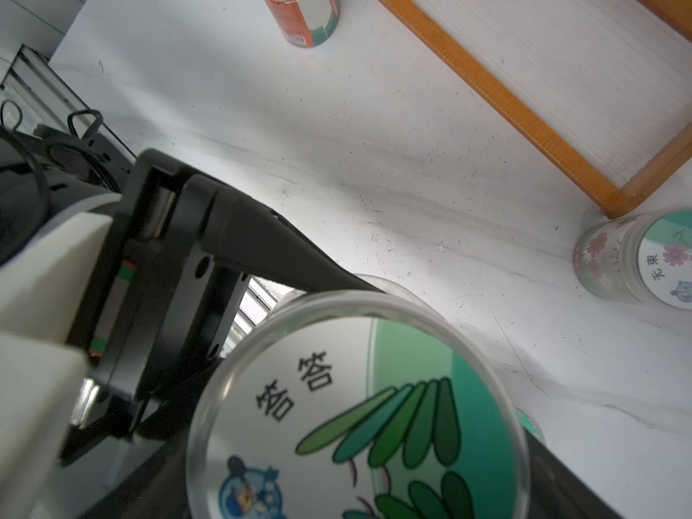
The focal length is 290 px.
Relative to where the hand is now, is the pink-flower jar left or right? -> Easy: right.
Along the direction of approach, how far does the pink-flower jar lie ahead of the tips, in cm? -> I'd say 15.2cm.
